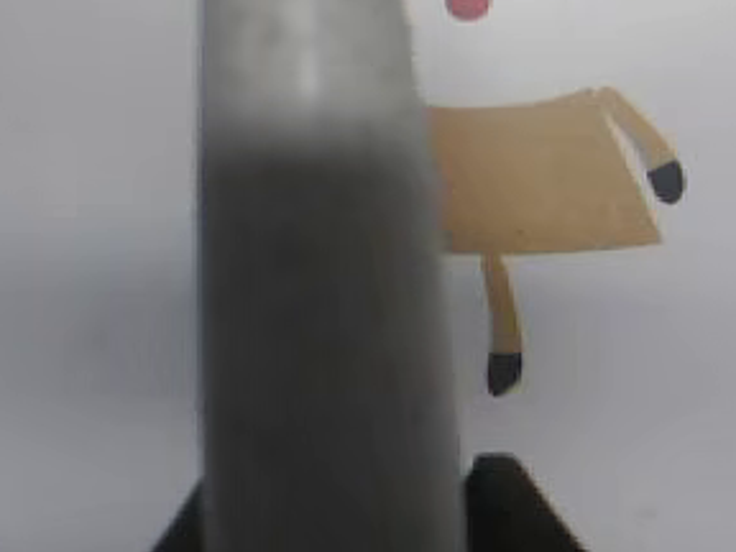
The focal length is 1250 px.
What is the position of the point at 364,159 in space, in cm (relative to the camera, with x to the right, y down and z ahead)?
(0.0, -0.8, 8.6)

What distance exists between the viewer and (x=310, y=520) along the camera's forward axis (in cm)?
8.4

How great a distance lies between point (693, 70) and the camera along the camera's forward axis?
0.188m

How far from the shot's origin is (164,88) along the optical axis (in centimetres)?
19.7

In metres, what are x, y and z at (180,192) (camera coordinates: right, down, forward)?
(-0.030, -0.013, 0.200)

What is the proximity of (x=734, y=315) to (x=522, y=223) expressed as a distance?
0.116 ft

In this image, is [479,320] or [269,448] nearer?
[269,448]

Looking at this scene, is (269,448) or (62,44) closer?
(269,448)

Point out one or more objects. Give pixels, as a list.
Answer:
- handle [305, 121]

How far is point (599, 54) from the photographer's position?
0.621ft

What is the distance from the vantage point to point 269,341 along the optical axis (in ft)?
0.280

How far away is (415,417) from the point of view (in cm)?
8.6

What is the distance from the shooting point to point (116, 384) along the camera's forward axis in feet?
0.676

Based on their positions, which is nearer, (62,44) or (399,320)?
(399,320)

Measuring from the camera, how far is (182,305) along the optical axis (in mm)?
202

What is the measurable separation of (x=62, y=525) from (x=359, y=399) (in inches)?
5.52

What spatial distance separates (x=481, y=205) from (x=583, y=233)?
0.016 metres

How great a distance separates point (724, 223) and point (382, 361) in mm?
119
